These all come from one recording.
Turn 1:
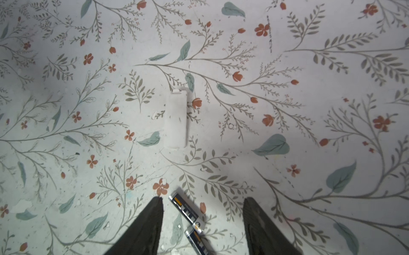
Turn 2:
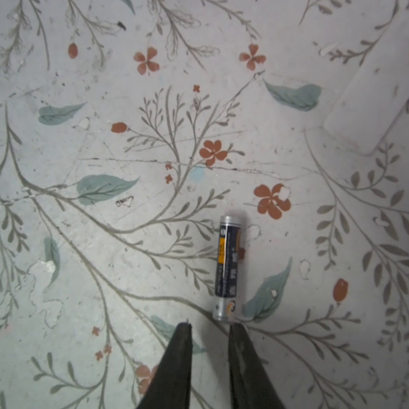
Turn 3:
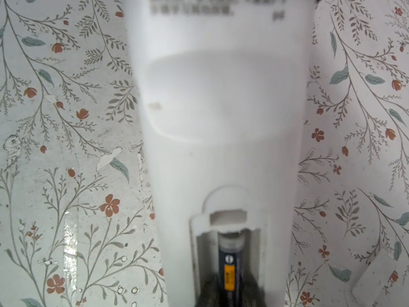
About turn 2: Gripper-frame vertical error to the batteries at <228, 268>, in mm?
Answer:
Shift 17 millimetres up to line up.
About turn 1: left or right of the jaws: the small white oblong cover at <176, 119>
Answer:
Going by the photo, left.
